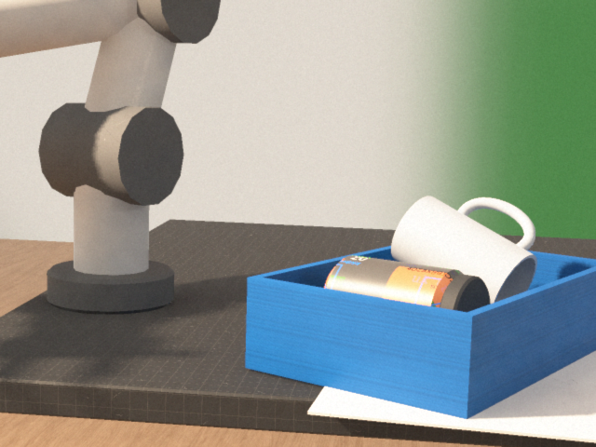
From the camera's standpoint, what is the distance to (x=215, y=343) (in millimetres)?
963

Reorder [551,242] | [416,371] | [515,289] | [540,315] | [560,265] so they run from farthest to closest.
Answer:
[551,242]
[560,265]
[515,289]
[540,315]
[416,371]

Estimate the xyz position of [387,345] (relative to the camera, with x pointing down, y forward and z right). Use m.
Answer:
(0.090, 0.796, 0.066)

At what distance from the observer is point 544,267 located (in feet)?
3.380

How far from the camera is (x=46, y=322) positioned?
3.343 ft

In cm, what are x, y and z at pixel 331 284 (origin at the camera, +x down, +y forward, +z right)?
(5.0, 89.0, 2.8)

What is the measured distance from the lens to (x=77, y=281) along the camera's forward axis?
1.056m

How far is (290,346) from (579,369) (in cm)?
25.1

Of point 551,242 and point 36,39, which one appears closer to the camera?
point 36,39

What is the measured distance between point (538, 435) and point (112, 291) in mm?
475

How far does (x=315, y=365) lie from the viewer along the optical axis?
837mm

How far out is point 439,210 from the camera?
0.941 metres

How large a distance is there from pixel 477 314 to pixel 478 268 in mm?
147

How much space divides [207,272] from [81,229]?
0.802ft

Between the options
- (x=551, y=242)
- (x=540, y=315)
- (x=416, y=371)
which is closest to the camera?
(x=416, y=371)

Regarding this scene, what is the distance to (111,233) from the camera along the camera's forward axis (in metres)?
1.073

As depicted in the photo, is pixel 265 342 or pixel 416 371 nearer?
pixel 416 371

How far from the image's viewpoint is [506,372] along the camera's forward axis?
2.663ft

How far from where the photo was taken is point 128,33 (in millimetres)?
1079

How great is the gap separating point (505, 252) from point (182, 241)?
2.295ft

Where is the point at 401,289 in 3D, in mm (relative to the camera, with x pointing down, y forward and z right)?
(52, 855, 82)

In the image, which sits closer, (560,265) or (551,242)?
(560,265)

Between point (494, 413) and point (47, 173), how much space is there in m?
0.537
